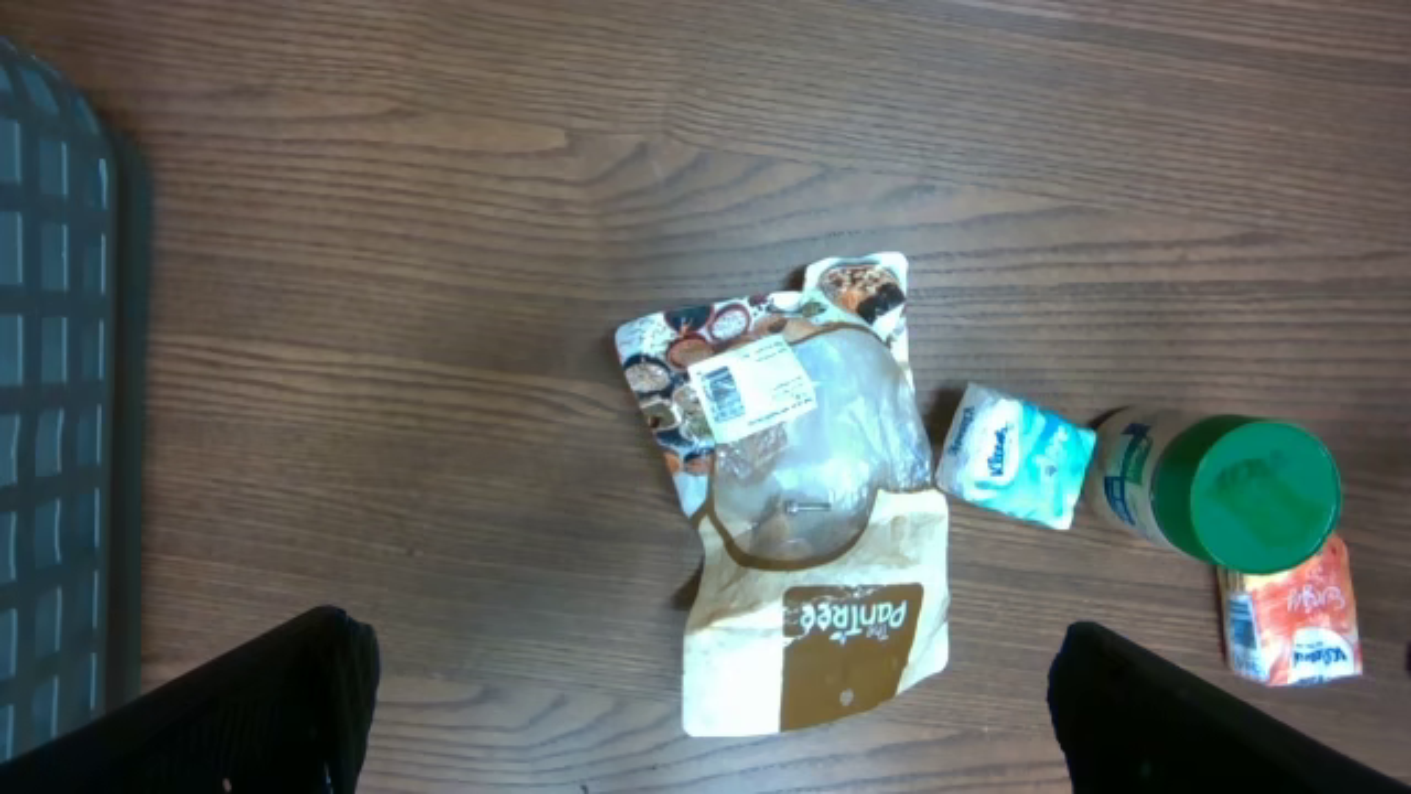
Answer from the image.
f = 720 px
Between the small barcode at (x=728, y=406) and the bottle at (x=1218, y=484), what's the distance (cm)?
I get 20.5 centimeters.
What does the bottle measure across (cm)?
6.1 centimeters wide.
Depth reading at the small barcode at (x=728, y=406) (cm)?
31.5 centimeters from the camera.
